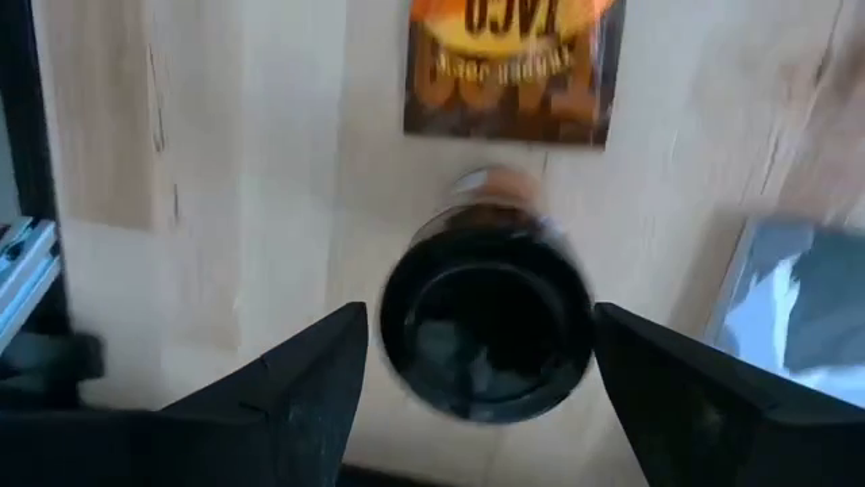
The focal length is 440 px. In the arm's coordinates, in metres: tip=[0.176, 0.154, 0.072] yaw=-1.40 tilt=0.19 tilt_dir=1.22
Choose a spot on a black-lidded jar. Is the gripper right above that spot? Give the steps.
Black-lidded jar: pixel (488, 302)
Where the gripper would land: (481, 321)
Error right in the picture ≈ 0.002 m
Error up in the picture ≈ 0.009 m
Picture right, in the arm's axes = (cos(yaw), sin(yaw)) = (cos(-1.40), sin(-1.40)) = (0.170, -0.985)
Picture up, in the arm's axes = (-sin(yaw), cos(yaw)) = (0.985, 0.170)
Move = error right * picture right + error up * picture up = 0.002 * (0.170, -0.985) + 0.009 * (0.985, 0.170) = (0.009, 0.000) m
Goal = tip + move = (0.176, 0.154) + (0.009, 0.000) = (0.185, 0.154) m
Distance to move = sqrt(0.009^2 + 0.000^2) = 0.009 m
Lined up (within 0.02 m)? 0.009 < 0.02, so yes
